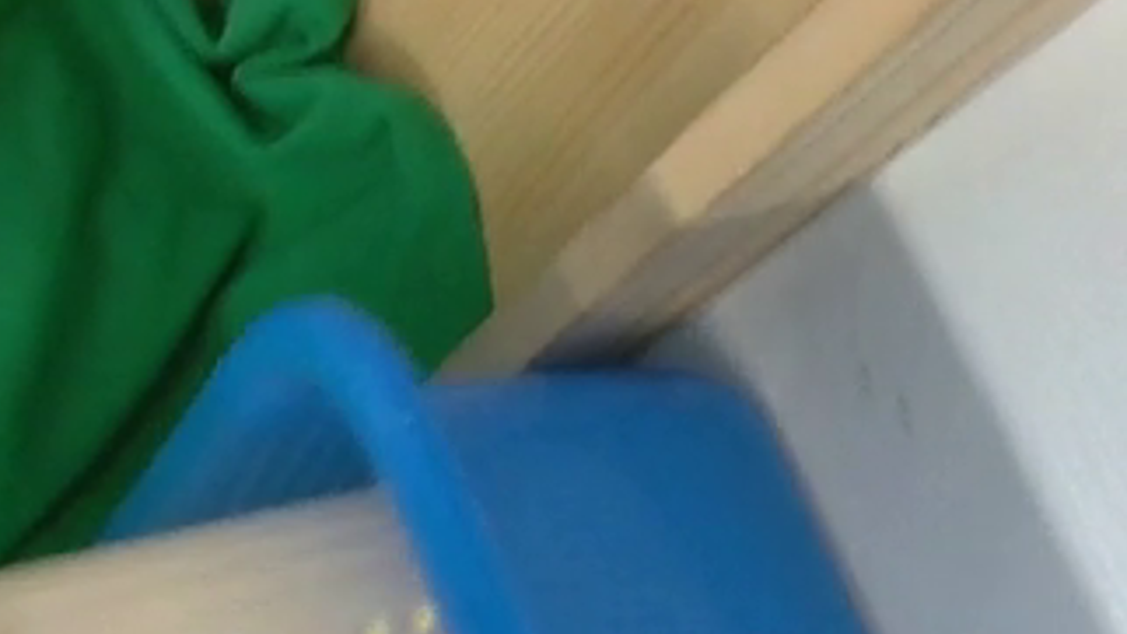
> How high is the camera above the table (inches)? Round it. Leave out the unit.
10
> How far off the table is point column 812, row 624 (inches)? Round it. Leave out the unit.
1
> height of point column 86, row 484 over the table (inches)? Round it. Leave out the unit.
4
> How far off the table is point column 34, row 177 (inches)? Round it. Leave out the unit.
4
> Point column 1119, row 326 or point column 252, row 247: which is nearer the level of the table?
point column 1119, row 326
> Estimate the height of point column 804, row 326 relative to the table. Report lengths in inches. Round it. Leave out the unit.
0
